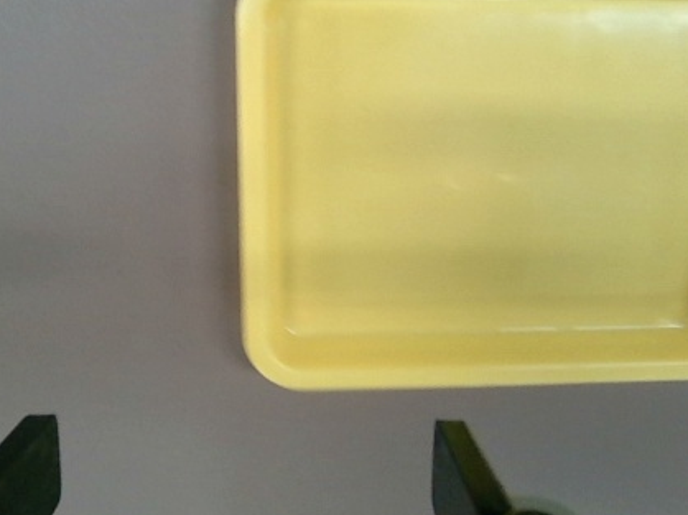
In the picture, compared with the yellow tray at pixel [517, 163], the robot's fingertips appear lower.
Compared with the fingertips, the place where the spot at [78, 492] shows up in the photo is lower.
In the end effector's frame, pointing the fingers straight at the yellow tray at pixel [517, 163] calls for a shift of 154mm to the right and 55mm up.
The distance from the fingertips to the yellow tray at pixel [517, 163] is 293mm.
